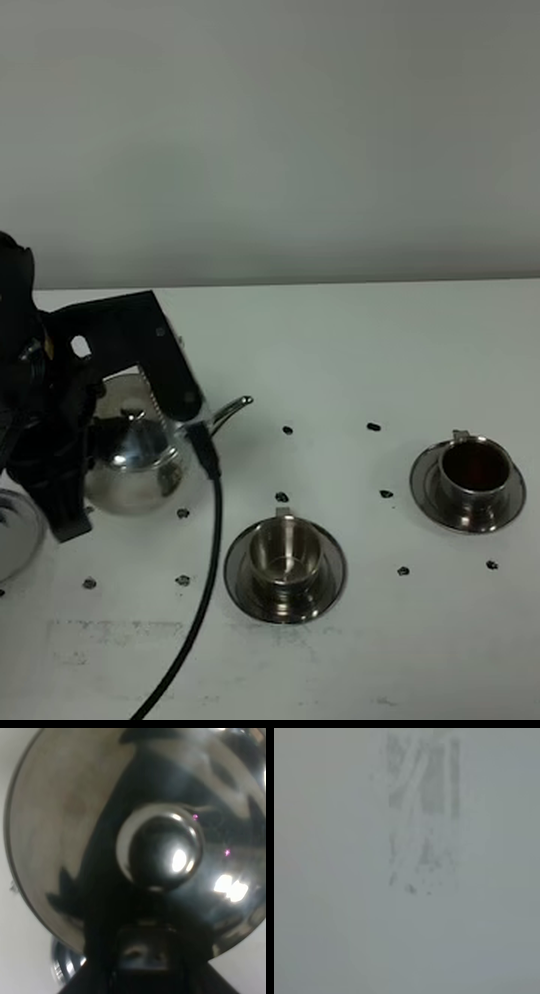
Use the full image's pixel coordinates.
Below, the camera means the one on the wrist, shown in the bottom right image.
How far does the point at [292, 979] lie from the point of view of this shot? -> 40 centimetres
Which one is more in the foreground, the point at [368, 730] or the point at [469, 942]? -> The point at [469, 942]
Depth to the grey scuff located at [422, 791], please. -> 48 centimetres
Next, the distance between the point at [368, 730] and the grey scuff located at [422, 791]. -> 6 centimetres
Quick one: the point at [507, 794] or the point at [410, 949], which is farther out from the camera? -> The point at [507, 794]
Estimate the real-world distance between the point at [410, 949] and the point at [469, 942]. -> 3 centimetres
Is the point at [432, 756] less than 80 centimetres out from the lens? -> Yep
what depth is the point at [455, 754] at -> 51 centimetres
